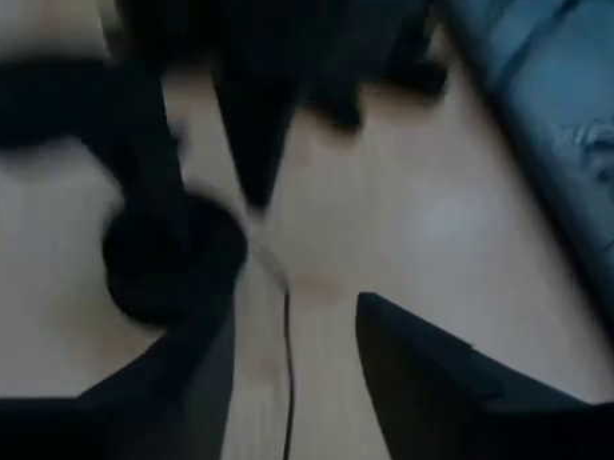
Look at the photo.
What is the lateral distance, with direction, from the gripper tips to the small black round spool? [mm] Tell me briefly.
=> I'd say 59 mm left.
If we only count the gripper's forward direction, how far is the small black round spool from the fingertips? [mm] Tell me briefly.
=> I'd say 109 mm.
